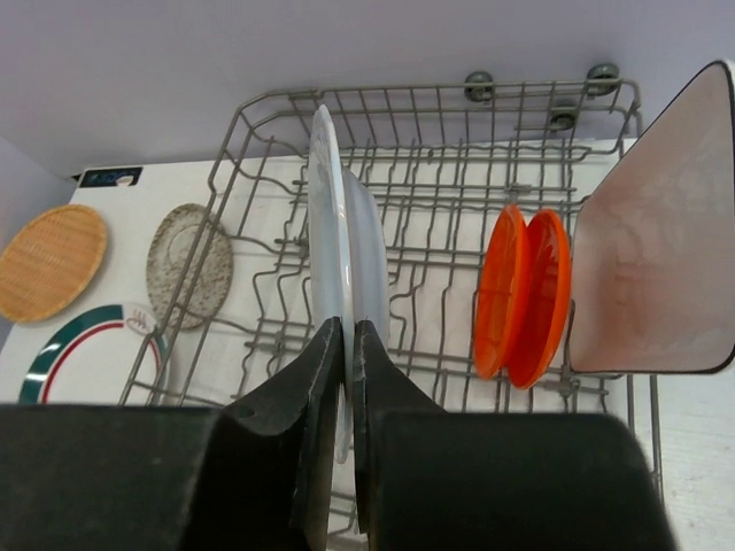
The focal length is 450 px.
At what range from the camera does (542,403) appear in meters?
0.407

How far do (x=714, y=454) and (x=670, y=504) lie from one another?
17.43 inches

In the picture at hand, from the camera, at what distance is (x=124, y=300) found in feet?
1.865

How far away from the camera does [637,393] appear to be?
0.393m

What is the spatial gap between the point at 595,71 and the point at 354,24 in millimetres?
242

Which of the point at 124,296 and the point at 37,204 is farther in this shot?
the point at 37,204

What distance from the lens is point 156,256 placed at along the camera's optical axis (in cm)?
57.8

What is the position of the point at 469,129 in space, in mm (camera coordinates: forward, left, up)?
(524, -118, 179)

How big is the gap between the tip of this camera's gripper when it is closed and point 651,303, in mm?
206

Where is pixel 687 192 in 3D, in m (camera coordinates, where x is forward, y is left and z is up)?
(0.236, -0.170, 0.048)

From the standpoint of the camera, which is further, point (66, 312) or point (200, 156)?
point (200, 156)

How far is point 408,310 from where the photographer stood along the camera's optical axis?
47.6 centimetres

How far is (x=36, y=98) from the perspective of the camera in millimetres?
565

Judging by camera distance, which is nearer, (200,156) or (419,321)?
(419,321)

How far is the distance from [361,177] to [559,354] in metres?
0.302

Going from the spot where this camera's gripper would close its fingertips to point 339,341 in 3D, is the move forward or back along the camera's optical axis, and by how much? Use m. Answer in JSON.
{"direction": "back", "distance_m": 0.022}

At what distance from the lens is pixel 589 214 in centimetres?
39.0

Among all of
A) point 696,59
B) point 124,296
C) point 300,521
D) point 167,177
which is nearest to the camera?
point 300,521

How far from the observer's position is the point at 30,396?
1.727 feet

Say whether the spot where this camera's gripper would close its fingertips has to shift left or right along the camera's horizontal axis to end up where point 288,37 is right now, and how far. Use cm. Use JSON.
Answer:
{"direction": "left", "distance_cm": 7.4}

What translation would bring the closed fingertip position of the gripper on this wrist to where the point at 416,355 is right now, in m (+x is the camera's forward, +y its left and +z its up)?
(0.303, -0.055, -0.057)

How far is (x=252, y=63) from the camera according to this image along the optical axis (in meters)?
0.491

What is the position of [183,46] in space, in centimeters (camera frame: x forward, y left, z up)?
(47.7, 19.8, 25.3)

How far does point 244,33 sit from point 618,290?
0.424 m

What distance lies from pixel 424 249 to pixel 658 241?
0.845 ft

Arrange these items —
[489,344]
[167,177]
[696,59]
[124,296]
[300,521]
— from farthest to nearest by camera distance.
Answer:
[167,177] > [124,296] > [696,59] > [489,344] > [300,521]

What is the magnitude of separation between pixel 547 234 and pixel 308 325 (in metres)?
0.265
